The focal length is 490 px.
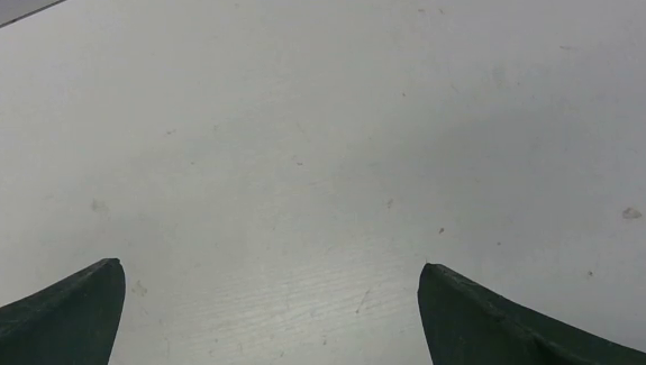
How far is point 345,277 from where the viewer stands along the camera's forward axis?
15.62 inches

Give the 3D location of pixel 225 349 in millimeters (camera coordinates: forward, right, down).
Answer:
(400, -83, 142)

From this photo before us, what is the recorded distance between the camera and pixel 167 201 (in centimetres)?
45.0

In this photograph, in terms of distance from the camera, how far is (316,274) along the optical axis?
402 millimetres

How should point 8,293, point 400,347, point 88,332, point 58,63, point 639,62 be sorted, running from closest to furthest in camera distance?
point 88,332 → point 400,347 → point 639,62 → point 8,293 → point 58,63

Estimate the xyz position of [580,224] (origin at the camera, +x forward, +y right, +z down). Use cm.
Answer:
(37.4, 18.9, 3.1)

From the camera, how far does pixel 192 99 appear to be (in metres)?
0.476

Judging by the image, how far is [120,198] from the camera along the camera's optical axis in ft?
1.514

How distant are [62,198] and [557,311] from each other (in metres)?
0.457

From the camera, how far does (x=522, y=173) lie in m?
0.392

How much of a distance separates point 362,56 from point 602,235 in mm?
240

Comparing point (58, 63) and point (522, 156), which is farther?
point (58, 63)

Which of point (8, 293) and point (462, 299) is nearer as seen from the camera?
point (462, 299)

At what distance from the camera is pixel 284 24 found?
1.566 feet

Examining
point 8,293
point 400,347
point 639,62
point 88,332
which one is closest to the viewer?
point 88,332

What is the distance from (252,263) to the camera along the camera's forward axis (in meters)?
0.416

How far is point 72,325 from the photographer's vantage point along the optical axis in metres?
0.106

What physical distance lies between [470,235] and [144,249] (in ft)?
0.938

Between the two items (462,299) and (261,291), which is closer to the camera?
(462,299)

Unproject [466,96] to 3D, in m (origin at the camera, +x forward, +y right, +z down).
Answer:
(0.419, 0.118, -0.071)

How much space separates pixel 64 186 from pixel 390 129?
0.330 m

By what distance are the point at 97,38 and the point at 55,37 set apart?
5.9 centimetres

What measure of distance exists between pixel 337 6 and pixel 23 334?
43.7cm
